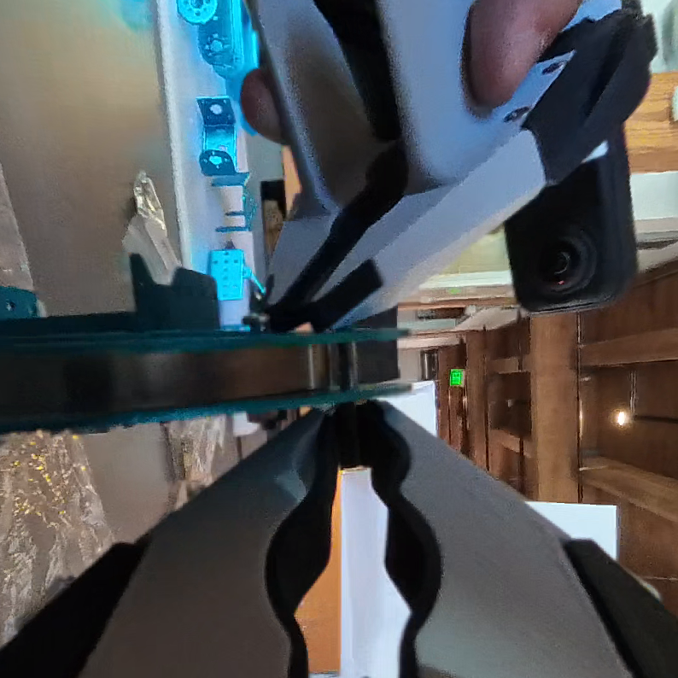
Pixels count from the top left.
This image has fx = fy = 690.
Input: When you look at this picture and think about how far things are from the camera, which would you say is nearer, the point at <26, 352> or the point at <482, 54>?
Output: The point at <26, 352>
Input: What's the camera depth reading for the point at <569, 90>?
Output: Approx. 6.6 inches
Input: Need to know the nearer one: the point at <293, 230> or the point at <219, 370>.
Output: The point at <219, 370>
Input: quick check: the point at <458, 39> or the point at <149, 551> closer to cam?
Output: The point at <149, 551>
